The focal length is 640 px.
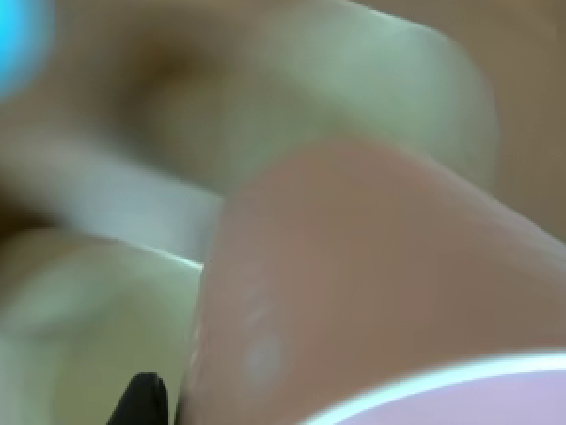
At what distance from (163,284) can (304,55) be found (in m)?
0.181

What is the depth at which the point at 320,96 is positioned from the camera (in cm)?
44.7

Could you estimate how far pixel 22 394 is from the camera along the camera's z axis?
35.8cm

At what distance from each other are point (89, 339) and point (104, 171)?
0.102 metres

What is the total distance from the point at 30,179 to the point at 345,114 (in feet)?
0.731

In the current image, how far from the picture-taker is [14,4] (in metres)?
0.332

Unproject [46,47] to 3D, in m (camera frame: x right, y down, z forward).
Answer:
(-0.136, -0.094, 0.344)

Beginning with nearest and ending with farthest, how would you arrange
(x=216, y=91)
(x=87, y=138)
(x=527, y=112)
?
(x=87, y=138) < (x=216, y=91) < (x=527, y=112)

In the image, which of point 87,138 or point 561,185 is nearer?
point 87,138

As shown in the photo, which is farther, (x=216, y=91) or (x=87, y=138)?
(x=216, y=91)

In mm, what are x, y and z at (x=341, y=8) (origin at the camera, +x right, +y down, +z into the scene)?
(40, -143, 449)

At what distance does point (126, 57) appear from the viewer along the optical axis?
37.0 cm

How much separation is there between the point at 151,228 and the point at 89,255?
0.140ft

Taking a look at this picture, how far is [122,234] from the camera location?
0.381 meters

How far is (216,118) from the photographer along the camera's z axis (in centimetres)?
40.6

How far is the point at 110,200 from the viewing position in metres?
0.375

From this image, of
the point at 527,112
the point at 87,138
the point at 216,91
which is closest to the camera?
the point at 87,138

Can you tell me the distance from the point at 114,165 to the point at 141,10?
0.096 m

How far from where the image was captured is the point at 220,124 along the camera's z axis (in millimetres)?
408

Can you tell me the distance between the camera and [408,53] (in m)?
0.484

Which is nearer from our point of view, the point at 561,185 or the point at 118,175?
the point at 118,175

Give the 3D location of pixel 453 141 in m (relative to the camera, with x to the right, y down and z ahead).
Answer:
(0.129, -0.055, 0.515)

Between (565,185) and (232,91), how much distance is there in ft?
1.079
